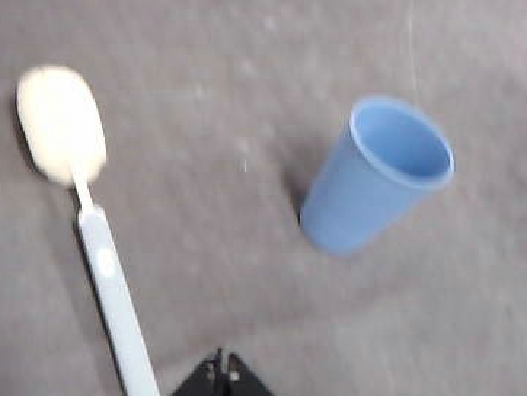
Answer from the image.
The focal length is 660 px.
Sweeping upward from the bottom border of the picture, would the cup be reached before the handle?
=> no
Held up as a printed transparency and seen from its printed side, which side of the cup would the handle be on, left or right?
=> left
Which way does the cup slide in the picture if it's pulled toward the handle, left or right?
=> left
